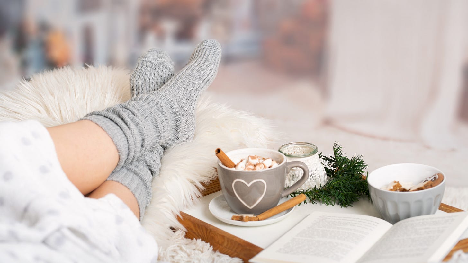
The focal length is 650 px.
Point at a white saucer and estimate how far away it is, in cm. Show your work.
Position in the image: (227, 213)
Endpoints: (210, 210), (287, 215)
Span in pixels = √((287 − 210)² + (215 − 210)²) = 77 px
Actual span ≈ 13.8 cm
Depth = focal length × actual span ÷ span in pixels = 650 × 13.8 ÷ 77 = 116.5 cm
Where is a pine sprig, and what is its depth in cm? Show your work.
Position in the image: (340, 180)
Endpoints: (312, 203), (362, 156)
Span in pixels = √((362 − 312)² + (203 − 156)²) = 69 px
Actual span ≈ 12.6 cm
Depth = focal length × actual span ÷ span in pixels = 650 × 12.6 ÷ 69 = 118.7 cm
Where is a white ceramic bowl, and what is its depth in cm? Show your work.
Position in the image: (405, 199)
Endpoints: (369, 190), (443, 192)
Span in pixels = √((443 − 369)² + (192 − 190)²) = 74 px
Actual span ≈ 12.4 cm
Depth = focal length × actual span ÷ span in pixels = 650 × 12.4 ÷ 74 = 108.9 cm
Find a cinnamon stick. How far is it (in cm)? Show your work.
Position in the image: (272, 210)
Endpoints: (230, 219), (304, 198)
Span in pixels = √((304 − 230)² + (219 − 198)²) = 77 px
Actual span ≈ 13.3 cm
Depth = focal length × actual span ÷ span in pixels = 650 × 13.3 ÷ 77 = 112.3 cm
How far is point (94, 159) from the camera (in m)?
1.094
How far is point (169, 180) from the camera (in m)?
1.224
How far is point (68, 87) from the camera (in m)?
1.481
